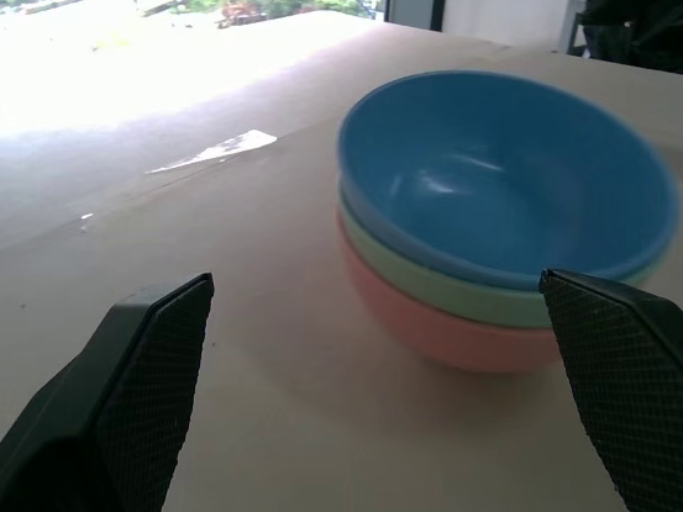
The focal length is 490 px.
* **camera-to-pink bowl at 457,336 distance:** 17.8 centimeters
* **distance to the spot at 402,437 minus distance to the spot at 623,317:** 11.6 centimeters
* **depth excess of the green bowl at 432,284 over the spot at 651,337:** 9.9 centimeters
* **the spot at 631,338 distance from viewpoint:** 7.5 centimeters
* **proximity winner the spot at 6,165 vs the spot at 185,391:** The spot at 185,391
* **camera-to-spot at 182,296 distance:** 8.4 centimeters
